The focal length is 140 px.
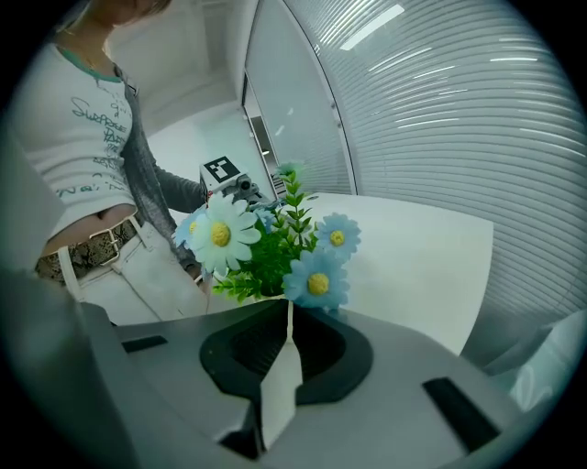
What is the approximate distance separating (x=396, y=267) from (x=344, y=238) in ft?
0.528

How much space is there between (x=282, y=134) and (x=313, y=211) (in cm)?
101.0

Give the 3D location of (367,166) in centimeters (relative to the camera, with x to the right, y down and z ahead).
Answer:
(33.3, -30.2, 55.5)

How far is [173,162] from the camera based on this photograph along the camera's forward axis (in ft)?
5.925

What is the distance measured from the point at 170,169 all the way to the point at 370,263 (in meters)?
3.018

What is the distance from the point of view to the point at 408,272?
172 mm

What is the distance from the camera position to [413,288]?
0.487ft

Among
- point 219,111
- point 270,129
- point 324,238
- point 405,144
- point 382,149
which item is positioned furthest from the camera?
point 219,111

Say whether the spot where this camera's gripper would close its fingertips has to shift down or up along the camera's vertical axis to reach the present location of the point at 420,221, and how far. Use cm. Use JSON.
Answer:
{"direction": "up", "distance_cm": 8.0}

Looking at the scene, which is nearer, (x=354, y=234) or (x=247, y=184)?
(x=354, y=234)

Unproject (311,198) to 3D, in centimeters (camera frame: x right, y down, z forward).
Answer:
(9.7, -19.2, 76.0)

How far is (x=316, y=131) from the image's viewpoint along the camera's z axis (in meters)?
0.713

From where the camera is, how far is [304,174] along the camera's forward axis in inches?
42.96

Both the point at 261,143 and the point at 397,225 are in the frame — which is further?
the point at 261,143

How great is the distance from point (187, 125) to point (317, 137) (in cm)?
253.9

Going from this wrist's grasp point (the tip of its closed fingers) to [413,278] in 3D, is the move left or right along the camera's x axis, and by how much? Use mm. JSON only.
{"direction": "right", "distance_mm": 179}

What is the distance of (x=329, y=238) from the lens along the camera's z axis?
101 millimetres

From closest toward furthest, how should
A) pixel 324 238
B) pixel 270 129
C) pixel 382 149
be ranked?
pixel 324 238 → pixel 382 149 → pixel 270 129

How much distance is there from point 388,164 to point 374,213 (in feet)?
0.894

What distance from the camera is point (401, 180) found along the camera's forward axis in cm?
43.6

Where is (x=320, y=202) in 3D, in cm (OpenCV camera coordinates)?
(12.1, -13.6, 62.0)

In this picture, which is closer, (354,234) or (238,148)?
(354,234)

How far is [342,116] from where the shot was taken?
19.96 inches

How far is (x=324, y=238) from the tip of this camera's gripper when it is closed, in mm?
57

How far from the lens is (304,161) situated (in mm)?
1003

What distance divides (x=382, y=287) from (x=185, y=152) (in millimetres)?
2966

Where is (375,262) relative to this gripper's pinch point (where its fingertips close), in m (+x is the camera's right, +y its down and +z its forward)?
(0.147, -0.002, 0.109)
